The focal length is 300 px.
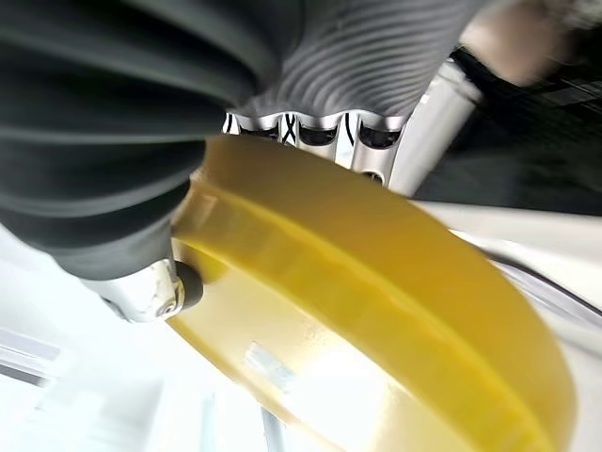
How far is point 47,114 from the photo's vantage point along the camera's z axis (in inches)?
1.65

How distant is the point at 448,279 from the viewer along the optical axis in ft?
0.29

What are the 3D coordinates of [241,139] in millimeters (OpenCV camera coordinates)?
(-16, -35, 103)

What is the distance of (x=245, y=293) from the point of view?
0.14 meters

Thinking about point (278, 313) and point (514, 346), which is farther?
point (278, 313)

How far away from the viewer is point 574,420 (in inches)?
3.93

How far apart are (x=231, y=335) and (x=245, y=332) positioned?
1.7 cm

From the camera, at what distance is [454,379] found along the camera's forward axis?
8.2 centimetres

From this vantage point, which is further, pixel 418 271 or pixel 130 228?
pixel 418 271

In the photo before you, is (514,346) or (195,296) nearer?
(514,346)

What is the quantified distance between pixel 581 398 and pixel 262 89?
879mm

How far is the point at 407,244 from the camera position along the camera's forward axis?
8.7 cm

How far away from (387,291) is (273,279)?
0.107ft

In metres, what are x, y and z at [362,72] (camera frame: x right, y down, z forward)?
(0.020, -0.044, 0.077)

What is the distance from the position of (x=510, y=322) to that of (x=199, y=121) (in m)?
0.10

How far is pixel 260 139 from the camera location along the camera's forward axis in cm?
10.3

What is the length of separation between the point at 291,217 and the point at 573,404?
0.12 m

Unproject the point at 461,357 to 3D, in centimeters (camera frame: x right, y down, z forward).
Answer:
(4.8, 3.2, 8.2)

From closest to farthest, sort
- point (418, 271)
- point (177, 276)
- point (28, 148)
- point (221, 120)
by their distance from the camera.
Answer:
point (28, 148)
point (221, 120)
point (418, 271)
point (177, 276)

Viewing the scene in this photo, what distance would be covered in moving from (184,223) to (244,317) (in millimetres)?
80

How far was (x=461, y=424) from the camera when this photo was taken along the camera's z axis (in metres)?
0.08

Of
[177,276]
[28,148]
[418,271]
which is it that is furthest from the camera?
[177,276]

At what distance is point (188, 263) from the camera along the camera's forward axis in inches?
4.80
